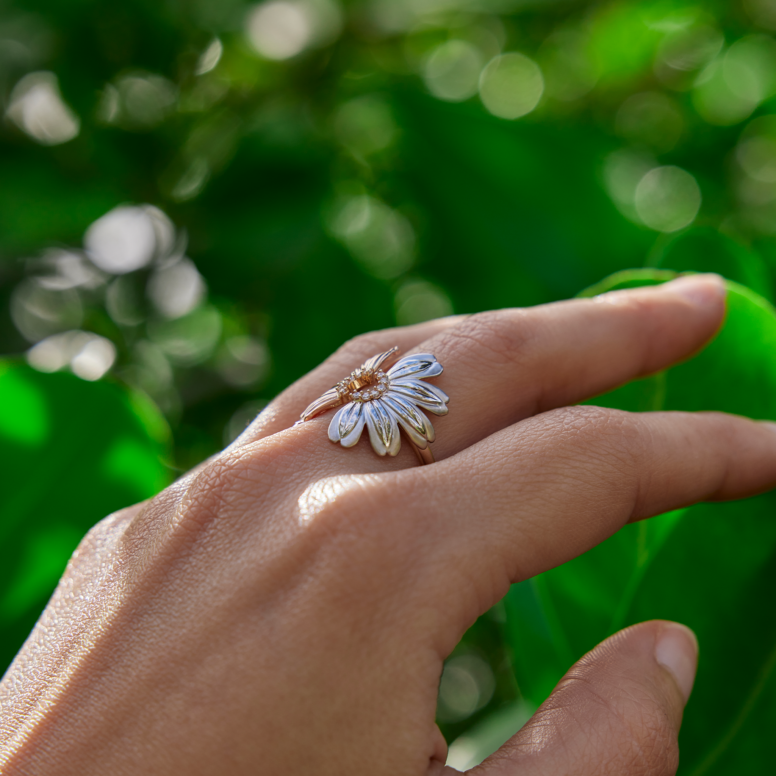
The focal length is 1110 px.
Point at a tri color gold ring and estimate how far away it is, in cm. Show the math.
Position in the image: (385, 404)
Edge pixels: (297, 421), (445, 393)
Size in pixels = √((445 - 297)² + (421 - 393)²) = 151 px
Actual size ≈ 2.3 cm
Depth = focal length × actual size / size in pixels = 1110 × 2.3 / 151 = 16.9 cm
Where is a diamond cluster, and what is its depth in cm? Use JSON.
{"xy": [363, 385], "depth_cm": 17.3}
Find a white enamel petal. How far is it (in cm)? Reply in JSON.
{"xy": [422, 394], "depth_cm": 16.9}
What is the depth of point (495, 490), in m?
0.152
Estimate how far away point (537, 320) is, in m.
0.182
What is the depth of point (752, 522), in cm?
17.2
